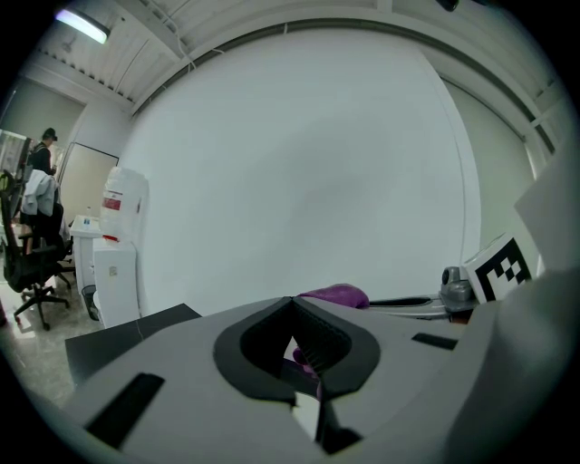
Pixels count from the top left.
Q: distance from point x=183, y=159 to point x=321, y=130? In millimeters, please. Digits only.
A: 664
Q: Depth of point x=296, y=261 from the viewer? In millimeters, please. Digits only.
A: 365
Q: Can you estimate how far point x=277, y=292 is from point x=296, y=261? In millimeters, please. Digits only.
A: 108
